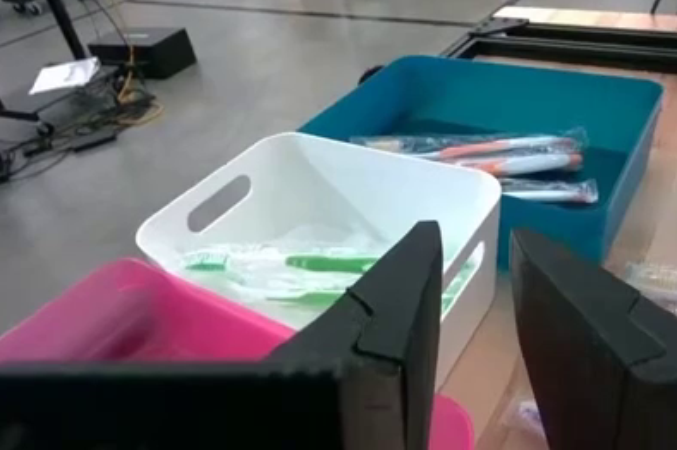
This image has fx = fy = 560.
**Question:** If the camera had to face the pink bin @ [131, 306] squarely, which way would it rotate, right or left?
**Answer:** Left.

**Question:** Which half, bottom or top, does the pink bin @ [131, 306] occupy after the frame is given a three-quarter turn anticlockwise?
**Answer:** Top.

